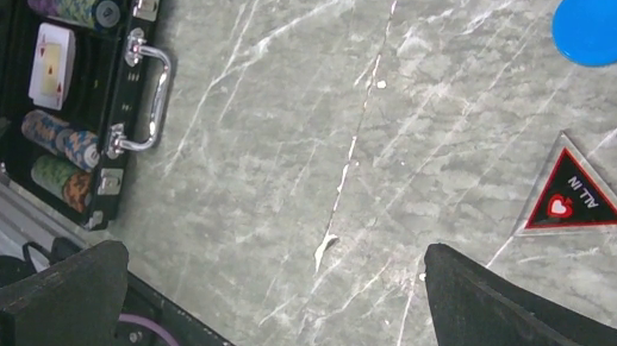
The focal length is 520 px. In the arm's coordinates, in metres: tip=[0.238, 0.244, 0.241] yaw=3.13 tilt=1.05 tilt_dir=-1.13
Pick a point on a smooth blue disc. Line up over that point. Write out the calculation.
Smooth blue disc: pixel (602, 20)
Where the gripper would land: (502, 222)
Gap right in the picture ≈ 0.059 m
Gap up in the picture ≈ 0.118 m
Picture right, in the arm's axes = (cos(yaw), sin(yaw)) = (cos(3.13), sin(3.13)) = (-1.000, 0.012)
Picture up, in the arm's axes = (-sin(yaw), cos(yaw)) = (-0.012, -1.000)
Move = gap right * picture right + gap up * picture up = 0.059 * (-1.000, 0.012) + 0.118 * (-0.012, -1.000) = (-0.060, -0.117) m
New position = tip + move = (0.238, 0.244) + (-0.060, -0.117) = (0.178, 0.127) m
Distance to move = sqrt((-0.060)^2 + (-0.117)^2) = 0.131 m
Lined up before moving (within 0.02 m)? 0.131 >= 0.02, so no
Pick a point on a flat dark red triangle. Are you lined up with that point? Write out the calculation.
Flat dark red triangle: pixel (574, 197)
Where the gripper would land: (502, 222)
Gap right in the picture ≈ 0.042 m
Gap up in the picture ≈ 0.015 m
Picture right, in the arm's axes = (cos(yaw), sin(yaw)) = (cos(3.13), sin(3.13)) = (-1.000, 0.012)
Picture up, in the arm's axes = (-sin(yaw), cos(yaw)) = (-0.012, -1.000)
Move = gap right * picture right + gap up * picture up = 0.042 * (-1.000, 0.012) + 0.015 * (-0.012, -1.000) = (-0.042, -0.014) m
New position = tip + move = (0.238, 0.244) + (-0.042, -0.014) = (0.196, 0.230) m
Distance to move = sqrt((-0.042)^2 + (-0.014)^2) = 0.044 m
Lined up (within 0.02 m)? 0.044 >= 0.02, so no
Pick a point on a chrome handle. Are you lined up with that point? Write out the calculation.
Chrome handle: pixel (161, 100)
Where the gripper would land: (502, 222)
Gap right in the picture ≈ -0.320 m
Gap up in the picture ≈ 0.113 m
Picture right, in the arm's axes = (cos(yaw), sin(yaw)) = (cos(3.13), sin(3.13)) = (-1.000, 0.012)
Picture up, in the arm's axes = (-sin(yaw), cos(yaw)) = (-0.012, -1.000)
Move = gap right * picture right + gap up * picture up = -0.320 * (-1.000, 0.012) + 0.113 * (-0.012, -1.000) = (0.319, -0.117) m
New position = tip + move = (0.238, 0.244) + (0.319, -0.117) = (0.557, 0.127) m
Distance to move = sqrt(0.319^2 + (-0.117)^2) = 0.340 m
Lined up (within 0.02 m)? 0.340 >= 0.02, so no
